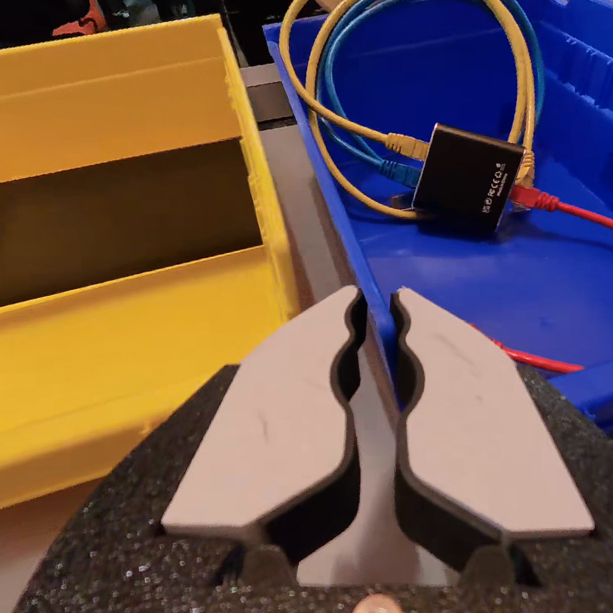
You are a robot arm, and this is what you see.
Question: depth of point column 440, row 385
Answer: 8.4 cm

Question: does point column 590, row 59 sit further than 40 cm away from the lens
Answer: no

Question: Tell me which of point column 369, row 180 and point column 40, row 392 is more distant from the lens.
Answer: point column 369, row 180

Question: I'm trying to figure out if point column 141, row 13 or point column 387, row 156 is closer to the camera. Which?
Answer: point column 387, row 156

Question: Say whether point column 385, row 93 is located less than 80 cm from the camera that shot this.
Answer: yes

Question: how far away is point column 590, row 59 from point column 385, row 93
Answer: 13.9 cm

